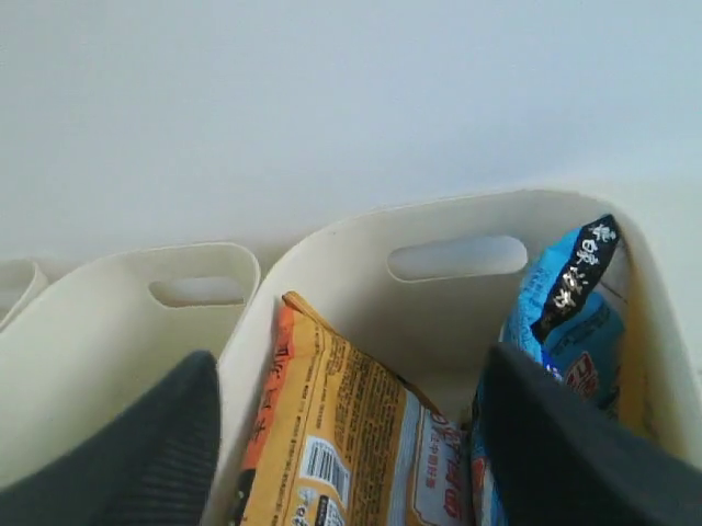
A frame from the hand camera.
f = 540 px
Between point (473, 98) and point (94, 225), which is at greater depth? Point (94, 225).
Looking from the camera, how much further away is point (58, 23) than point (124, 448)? 195 mm.
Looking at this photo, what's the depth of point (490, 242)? 300 mm.
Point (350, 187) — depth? 301 mm.
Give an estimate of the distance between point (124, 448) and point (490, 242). 250 mm.
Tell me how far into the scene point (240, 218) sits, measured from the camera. 341 mm.
